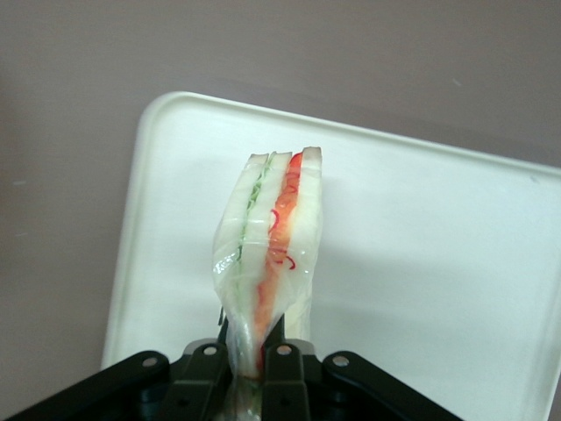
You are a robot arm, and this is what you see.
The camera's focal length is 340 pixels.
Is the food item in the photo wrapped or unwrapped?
Wrapped
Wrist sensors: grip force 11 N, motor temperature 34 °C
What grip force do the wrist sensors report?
11 N
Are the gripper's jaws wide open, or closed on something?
Closed on something
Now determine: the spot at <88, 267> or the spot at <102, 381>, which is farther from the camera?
spot at <88, 267>
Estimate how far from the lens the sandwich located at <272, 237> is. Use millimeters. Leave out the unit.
145
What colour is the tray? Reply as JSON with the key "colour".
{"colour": "white"}
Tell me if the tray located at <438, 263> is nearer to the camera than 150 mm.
nope
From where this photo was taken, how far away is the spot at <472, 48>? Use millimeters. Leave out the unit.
278
